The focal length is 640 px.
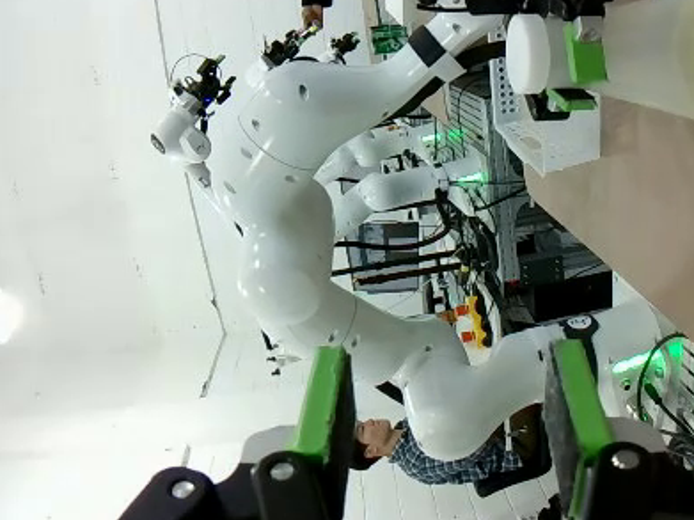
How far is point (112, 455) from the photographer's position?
4.130 m

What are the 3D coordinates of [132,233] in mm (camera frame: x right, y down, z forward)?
(-1678, -187, 4841)

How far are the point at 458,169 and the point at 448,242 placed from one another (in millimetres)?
830

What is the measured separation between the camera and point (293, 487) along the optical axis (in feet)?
0.341

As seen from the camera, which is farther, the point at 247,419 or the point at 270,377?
the point at 270,377

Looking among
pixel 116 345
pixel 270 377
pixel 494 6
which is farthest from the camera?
pixel 116 345

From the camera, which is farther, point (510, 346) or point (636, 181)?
point (510, 346)

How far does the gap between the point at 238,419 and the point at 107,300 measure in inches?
62.46

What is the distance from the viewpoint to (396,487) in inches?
136.02

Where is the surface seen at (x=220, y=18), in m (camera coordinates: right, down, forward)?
(-0.890, -1.623, 4.134)

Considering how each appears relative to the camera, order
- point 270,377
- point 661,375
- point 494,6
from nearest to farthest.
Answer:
1. point 494,6
2. point 661,375
3. point 270,377

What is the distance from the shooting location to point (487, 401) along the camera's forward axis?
858mm

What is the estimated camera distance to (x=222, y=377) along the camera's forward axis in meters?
4.861

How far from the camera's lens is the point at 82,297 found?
16.577ft

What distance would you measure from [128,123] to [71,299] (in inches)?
63.26

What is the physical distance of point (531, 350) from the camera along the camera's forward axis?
2.933ft

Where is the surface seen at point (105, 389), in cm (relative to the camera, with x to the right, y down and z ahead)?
(-192.8, 104.1, 483.3)

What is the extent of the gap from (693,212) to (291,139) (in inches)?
16.11

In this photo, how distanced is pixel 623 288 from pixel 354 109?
22.11 inches

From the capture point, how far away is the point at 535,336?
0.908 metres

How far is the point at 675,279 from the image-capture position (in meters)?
0.557

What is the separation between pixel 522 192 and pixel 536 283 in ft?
1.212

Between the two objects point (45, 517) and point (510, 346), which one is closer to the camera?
point (510, 346)
